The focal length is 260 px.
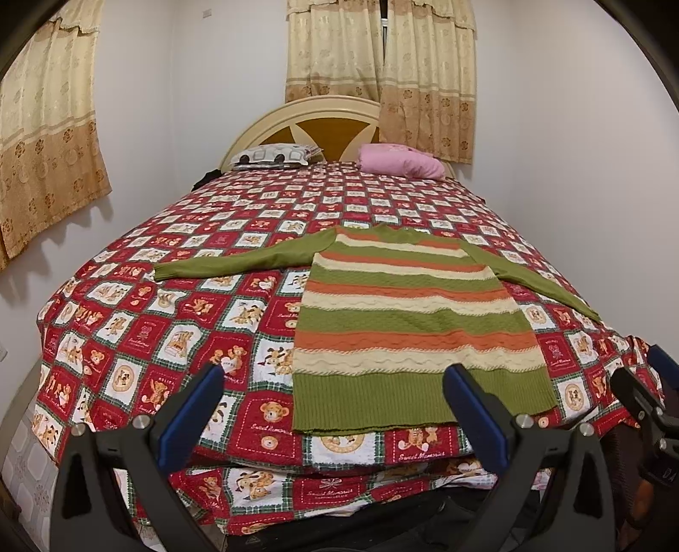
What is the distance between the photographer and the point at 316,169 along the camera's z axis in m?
1.548

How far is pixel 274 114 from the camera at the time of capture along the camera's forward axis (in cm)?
171.6

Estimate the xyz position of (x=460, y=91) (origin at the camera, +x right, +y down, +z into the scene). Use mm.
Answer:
(943, -1442, 1496)

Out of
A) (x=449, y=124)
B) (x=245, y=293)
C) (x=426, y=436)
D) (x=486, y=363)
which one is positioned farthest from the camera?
(x=449, y=124)

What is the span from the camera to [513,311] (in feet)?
1.303

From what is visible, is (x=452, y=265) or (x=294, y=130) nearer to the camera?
(x=452, y=265)

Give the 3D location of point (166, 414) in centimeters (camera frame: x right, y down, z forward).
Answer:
(-5.9, 4.7, 6.5)

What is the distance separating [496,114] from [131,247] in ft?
8.182

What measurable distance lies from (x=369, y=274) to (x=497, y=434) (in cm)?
44.4

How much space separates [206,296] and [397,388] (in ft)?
1.202

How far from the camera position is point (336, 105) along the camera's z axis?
1661 mm

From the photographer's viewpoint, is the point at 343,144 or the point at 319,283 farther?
the point at 343,144

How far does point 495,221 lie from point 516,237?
15.3 centimetres

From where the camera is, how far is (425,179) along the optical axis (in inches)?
57.49

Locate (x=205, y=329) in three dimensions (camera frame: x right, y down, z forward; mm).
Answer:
(-213, 83, 370)

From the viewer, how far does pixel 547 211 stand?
4.671 feet

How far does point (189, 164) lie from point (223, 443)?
2.416 metres

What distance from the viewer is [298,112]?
170.5 cm

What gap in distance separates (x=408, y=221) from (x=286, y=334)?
22.32 inches

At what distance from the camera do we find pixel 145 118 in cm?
133.5

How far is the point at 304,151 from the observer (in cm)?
160.2

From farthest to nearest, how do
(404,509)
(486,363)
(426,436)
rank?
(486,363)
(426,436)
(404,509)

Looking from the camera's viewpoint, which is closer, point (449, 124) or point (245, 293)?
point (245, 293)
